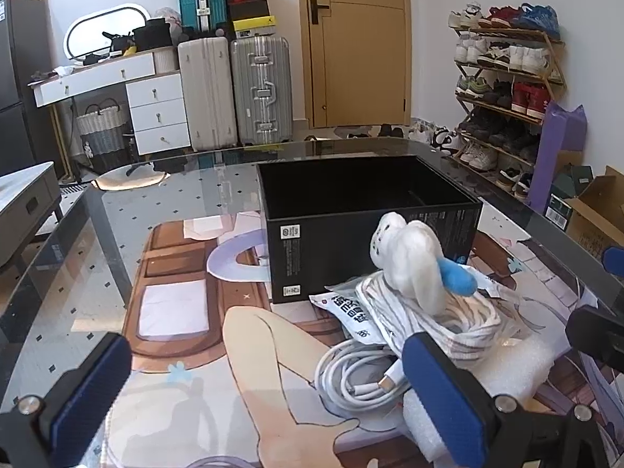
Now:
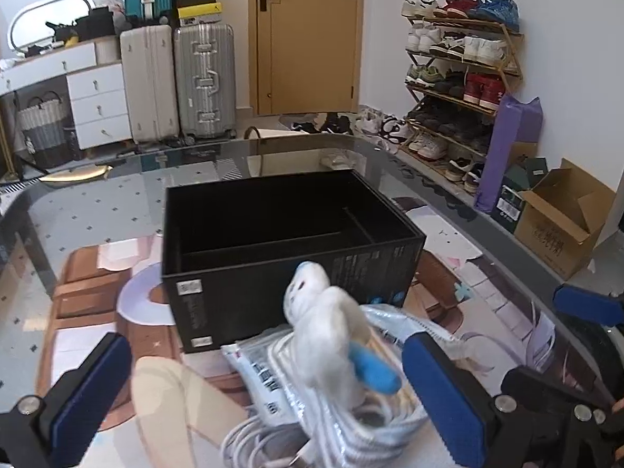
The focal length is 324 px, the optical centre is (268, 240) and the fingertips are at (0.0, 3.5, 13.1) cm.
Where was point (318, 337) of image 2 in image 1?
[412, 241]
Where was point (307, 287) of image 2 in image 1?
[392, 227]
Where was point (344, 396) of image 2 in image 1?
[432, 299]
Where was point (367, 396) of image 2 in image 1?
[448, 305]
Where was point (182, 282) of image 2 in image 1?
[284, 227]
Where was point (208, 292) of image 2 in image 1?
[304, 239]
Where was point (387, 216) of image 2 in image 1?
[448, 189]
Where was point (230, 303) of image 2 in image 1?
[320, 253]
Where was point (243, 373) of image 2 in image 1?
[331, 313]
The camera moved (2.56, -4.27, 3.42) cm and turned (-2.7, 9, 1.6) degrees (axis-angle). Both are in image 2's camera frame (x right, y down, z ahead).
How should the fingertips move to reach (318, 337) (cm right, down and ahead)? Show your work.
Match in image 1: (412, 241)
Lens distortion: small
Without the rotation = (412, 241) rotated by (2.7, -9, -1.6) degrees = (354, 223)
Parallax in y = 223 - 337 = -114 px
Pixels from centre = 223 - 240 = -17 px
Depth = (focal length * move down - pixels from centre * move ahead) / parallax = (324 * (-4.27) - (-17) * 3.42) / (-114) = (-1383.48 - (-58.14)) / (-114) = -1325.34 / (-114) = 11.6 cm
Right of the camera = (x - centre x) * depth / focal length = (318 - 268) * 11.6 / 324 = 1.8 cm
Down from the camera = (y - centre y) * depth / focal length = (337 - 240) * 11.6 / 324 = 3.5 cm
From the fingertips = (right, down, depth) - fingertips = (1.8, 3.5, 11.6) - (0.0, 3.5, 13.1) = (1.8, 0.0, -1.5) cm
Between the fingers? yes
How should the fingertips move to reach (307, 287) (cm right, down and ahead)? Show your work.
Match in image 1: (392, 227)
Lens distortion: small
Without the rotation = (392, 227) rotated by (2.7, -9, -1.6) degrees = (336, 210)
Parallax in y = 210 - 287 = -77 px
Pixels from centre = 210 - 240 = -30 px
Depth = (focal length * move down - pixels from centre * move ahead) / parallax = (324 * (-4.27) - (-30) * 3.42) / (-77) = (-1383.48 - (-102.6)) / (-77) = -1280.88 / (-77) = 16.6 cm
Right of the camera = (x - centre x) * depth / focal length = (307 - 268) * 16.6 / 324 = 2.0 cm
Down from the camera = (y - centre y) * depth / focal length = (287 - 240) * 16.6 / 324 = 2.4 cm
From the fingertips = (right, down, depth) - fingertips = (2.0, 2.4, 16.6) - (0.0, 3.5, 13.1) = (2.0, -1.1, 3.5) cm
Between the fingers? no
